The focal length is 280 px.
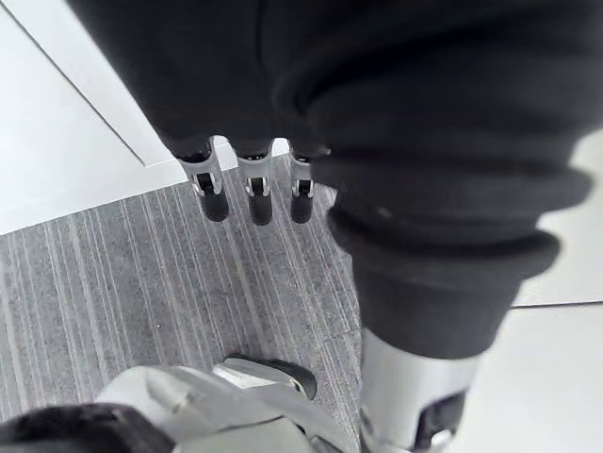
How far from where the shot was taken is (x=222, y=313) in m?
0.551

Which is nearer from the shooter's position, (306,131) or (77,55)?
(306,131)

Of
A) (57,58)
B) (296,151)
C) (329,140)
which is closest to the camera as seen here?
(329,140)

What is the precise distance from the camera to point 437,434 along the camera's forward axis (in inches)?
3.11

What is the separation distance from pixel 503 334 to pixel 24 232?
2.652 feet

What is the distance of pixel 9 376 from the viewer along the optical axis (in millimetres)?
509

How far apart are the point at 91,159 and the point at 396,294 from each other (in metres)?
0.537

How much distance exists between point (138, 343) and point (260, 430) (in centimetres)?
53.0

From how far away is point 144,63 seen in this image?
0.067 meters

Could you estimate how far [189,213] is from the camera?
58.1 centimetres

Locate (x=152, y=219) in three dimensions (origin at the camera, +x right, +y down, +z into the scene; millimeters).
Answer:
(-318, -29, 574)

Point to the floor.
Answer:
(114, 284)

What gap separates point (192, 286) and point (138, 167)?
0.236 meters

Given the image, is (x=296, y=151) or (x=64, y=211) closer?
(x=296, y=151)

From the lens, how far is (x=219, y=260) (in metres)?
0.568

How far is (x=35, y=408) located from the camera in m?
0.504

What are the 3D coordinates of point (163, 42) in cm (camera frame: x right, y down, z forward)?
(-3.1, -4.0, 6.1)

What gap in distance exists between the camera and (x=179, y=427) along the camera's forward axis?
95mm
